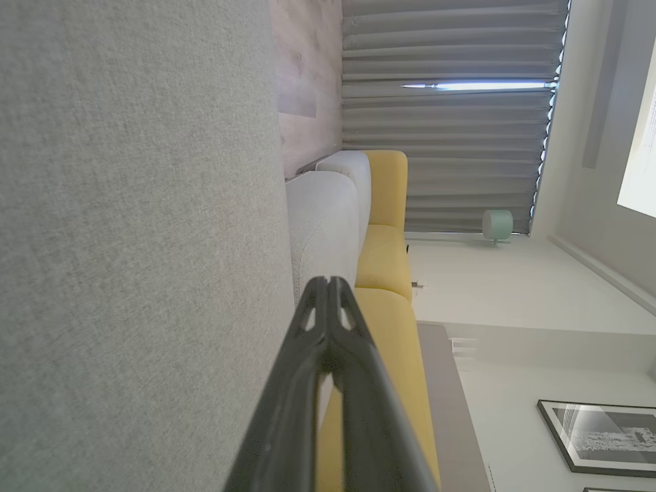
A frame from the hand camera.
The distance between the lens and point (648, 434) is 146 centimetres.
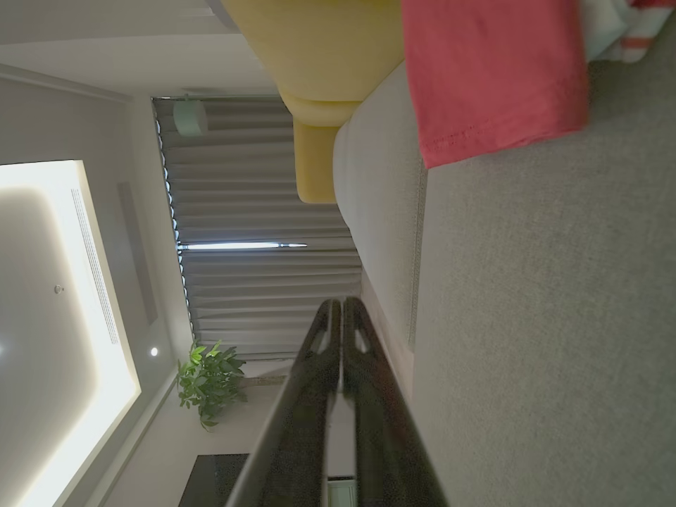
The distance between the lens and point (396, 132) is 61 centimetres.
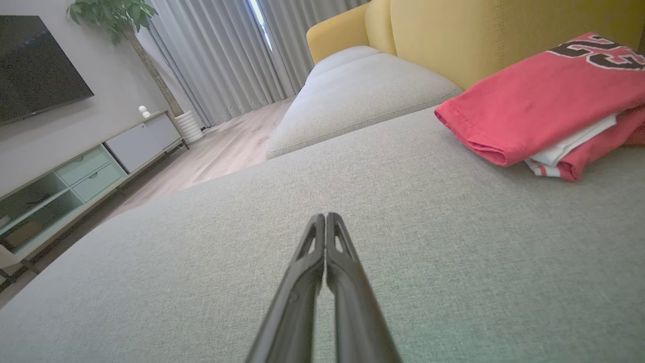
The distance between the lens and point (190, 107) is 365 centimetres.
